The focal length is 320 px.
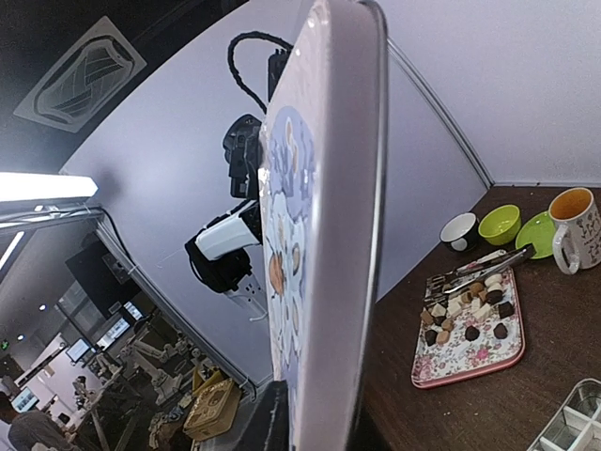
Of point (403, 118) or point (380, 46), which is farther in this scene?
point (403, 118)

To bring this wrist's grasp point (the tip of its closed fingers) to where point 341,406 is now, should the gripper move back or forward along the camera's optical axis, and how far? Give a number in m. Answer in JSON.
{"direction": "back", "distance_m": 0.042}

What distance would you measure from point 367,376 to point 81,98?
2.557 m

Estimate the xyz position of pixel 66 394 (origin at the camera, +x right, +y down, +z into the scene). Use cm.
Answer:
(-277.6, 198.2, 260.1)

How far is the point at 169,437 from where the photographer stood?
2183 mm

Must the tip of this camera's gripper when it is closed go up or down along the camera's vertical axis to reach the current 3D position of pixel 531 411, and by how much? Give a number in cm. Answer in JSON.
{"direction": "down", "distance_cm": 20.3}

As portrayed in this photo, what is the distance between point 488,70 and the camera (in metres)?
0.630

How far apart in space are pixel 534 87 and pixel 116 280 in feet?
4.151

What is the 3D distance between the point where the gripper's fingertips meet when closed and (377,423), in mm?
529

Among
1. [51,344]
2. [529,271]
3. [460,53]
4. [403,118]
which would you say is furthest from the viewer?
[51,344]

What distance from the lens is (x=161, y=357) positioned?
4.232 ft

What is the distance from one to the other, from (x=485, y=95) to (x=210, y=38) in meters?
0.784

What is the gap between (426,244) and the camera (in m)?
0.946

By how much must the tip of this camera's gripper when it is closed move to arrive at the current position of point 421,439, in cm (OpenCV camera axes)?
(18.3, 28.9, 31.3)

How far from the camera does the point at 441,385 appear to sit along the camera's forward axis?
0.472m

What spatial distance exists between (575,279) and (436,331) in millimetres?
294

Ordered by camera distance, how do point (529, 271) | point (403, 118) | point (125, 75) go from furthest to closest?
point (125, 75)
point (403, 118)
point (529, 271)

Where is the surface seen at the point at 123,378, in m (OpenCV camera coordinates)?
(-2.388, 2.033, 3.382)

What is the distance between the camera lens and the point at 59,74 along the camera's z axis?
5.123ft

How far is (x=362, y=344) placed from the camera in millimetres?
49

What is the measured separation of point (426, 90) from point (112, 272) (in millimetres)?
1152

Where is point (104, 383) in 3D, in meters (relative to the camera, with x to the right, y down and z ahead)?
(-2.576, 2.060, 3.176)

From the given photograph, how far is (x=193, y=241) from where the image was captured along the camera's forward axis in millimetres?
563

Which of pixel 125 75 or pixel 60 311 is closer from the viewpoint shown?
pixel 125 75

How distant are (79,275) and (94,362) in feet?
11.634

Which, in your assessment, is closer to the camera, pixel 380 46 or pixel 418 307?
pixel 380 46

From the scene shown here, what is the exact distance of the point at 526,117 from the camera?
24.59 inches
